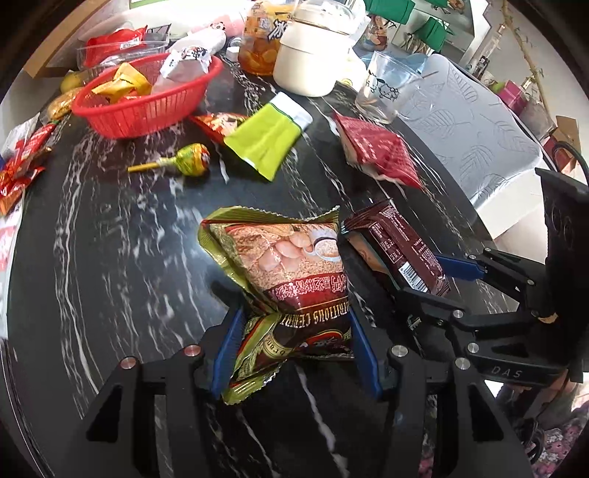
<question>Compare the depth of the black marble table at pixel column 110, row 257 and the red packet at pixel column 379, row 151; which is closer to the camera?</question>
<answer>the black marble table</answer>
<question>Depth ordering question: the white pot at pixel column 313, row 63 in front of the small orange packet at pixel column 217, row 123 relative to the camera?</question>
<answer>no</answer>
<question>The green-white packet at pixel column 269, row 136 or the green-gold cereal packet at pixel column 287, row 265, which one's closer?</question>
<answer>the green-gold cereal packet</answer>
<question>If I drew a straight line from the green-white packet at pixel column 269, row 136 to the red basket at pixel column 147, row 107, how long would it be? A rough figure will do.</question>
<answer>116 mm</answer>
